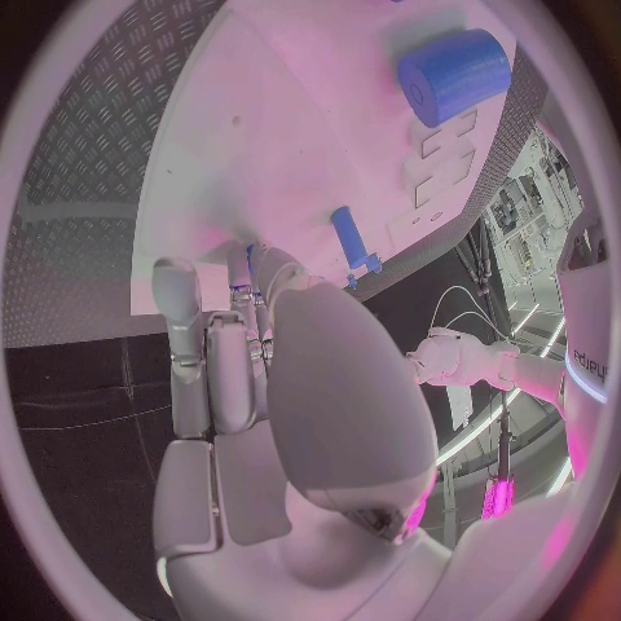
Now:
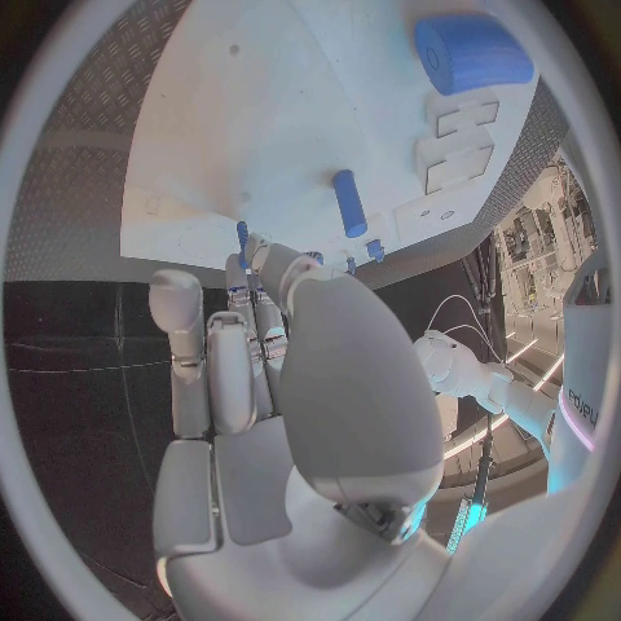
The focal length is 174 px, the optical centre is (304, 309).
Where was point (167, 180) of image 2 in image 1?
[176, 245]
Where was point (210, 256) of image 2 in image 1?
[218, 301]
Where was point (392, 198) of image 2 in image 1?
[384, 216]
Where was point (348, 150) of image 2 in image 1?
[343, 188]
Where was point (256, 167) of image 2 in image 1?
[261, 220]
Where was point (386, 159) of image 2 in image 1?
[376, 186]
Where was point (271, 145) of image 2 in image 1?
[273, 199]
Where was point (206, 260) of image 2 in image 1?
[214, 305]
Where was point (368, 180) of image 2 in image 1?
[361, 207]
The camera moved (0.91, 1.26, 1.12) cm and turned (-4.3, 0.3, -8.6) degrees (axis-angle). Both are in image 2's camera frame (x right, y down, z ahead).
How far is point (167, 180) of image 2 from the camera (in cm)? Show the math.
Match in image 1: (176, 245)
Lens distortion: too large to triangulate
Estimated depth ≈ 7.8 cm
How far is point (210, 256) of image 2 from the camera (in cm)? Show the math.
Match in image 1: (218, 301)
Lens distortion: too large to triangulate
Estimated depth ≈ 20.2 cm
